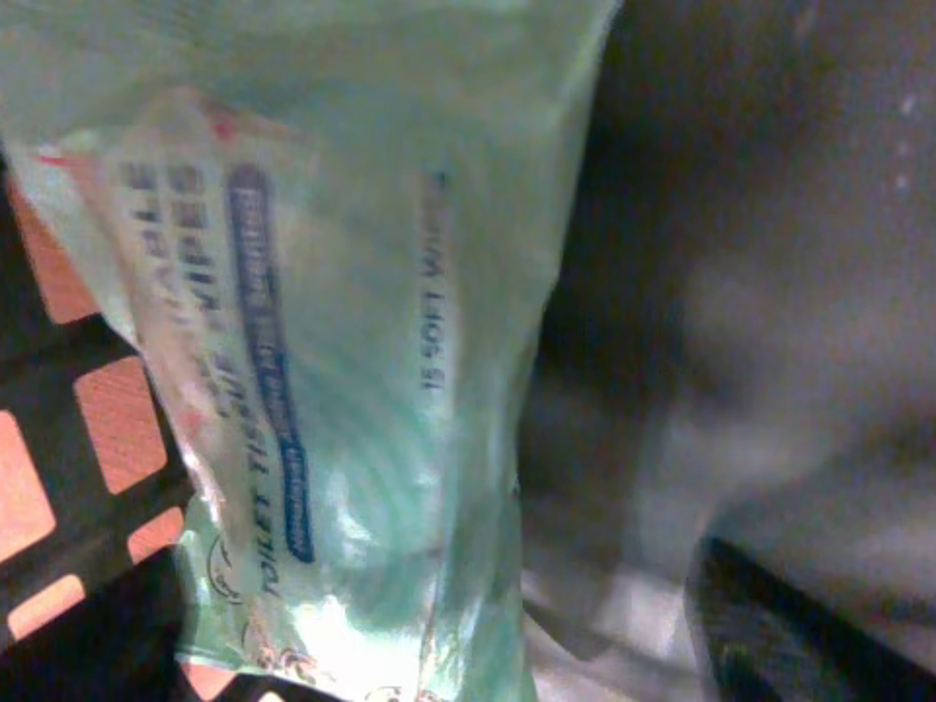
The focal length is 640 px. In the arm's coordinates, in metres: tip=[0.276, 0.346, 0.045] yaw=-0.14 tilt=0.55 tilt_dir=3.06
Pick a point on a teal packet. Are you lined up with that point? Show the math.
Teal packet: pixel (295, 162)
Going straight down, the gripper lands at: (439, 576)
Gap right in the picture ≈ -0.008 m
Gap up in the picture ≈ 0.063 m
Picture right, in the arm's axes = (cos(yaw), sin(yaw)) = (cos(-0.14), sin(-0.14)) = (0.990, -0.140)
Picture up, in the arm's axes = (-sin(yaw), cos(yaw)) = (0.140, 0.990)
Move = gap right × picture right + gap up × picture up = -0.008 × (0.990, -0.140) + 0.063 × (0.140, 0.990) = (0.001, 0.063) m
Goal = tip + move = (0.276, 0.346) + (0.001, 0.063) = (0.277, 0.409) m
Length of the move = √(0.001² + 0.063²) = 0.063 m
Lined up (within 0.02 m)? 0.063 ≥ 0.02, so no
